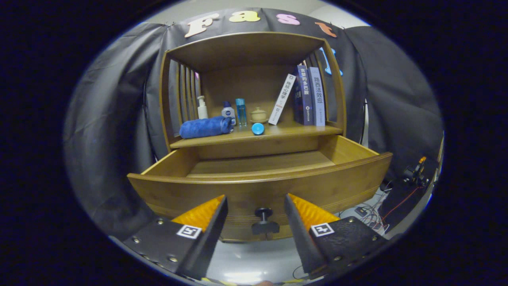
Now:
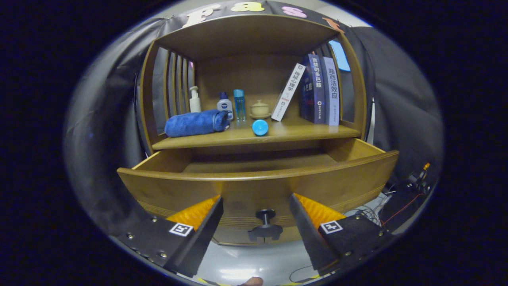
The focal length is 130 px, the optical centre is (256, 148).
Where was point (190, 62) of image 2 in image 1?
[196, 74]
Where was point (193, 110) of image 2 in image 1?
[201, 117]
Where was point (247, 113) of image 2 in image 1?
[248, 118]
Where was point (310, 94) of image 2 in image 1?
[299, 100]
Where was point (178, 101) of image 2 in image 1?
[188, 109]
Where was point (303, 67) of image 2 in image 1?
[293, 77]
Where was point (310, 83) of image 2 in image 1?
[299, 91]
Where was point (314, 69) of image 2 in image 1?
[302, 79]
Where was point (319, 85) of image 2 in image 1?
[306, 92]
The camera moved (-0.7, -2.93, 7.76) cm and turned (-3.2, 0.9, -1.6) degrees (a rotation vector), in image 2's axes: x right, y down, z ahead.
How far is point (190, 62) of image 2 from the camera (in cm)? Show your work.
In image 1: (196, 74)
Lens distortion: too large to triangulate
Estimated depth ≈ 40.9 cm
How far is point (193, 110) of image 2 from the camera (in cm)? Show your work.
In image 1: (201, 117)
Lens distortion: too large to triangulate
Estimated depth ≈ 45.2 cm
